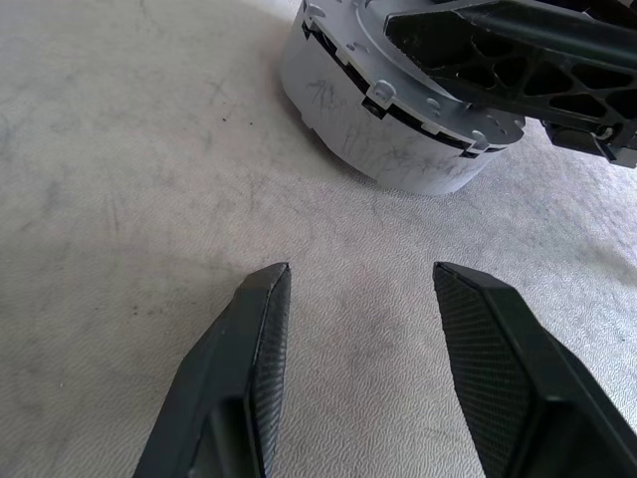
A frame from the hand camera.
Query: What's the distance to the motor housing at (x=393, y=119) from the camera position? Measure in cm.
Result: 11.8 centimetres.
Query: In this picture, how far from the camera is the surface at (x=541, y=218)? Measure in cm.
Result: Around 17.9 centimetres.
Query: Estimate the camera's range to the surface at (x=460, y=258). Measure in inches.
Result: Looks like 5.6 inches.
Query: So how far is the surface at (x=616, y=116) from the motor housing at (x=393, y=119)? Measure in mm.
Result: Best guess: 62 millimetres.
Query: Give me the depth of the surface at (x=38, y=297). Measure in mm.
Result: Somewhere near 80 millimetres.
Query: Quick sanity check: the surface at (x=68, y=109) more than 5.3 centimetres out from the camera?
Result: yes
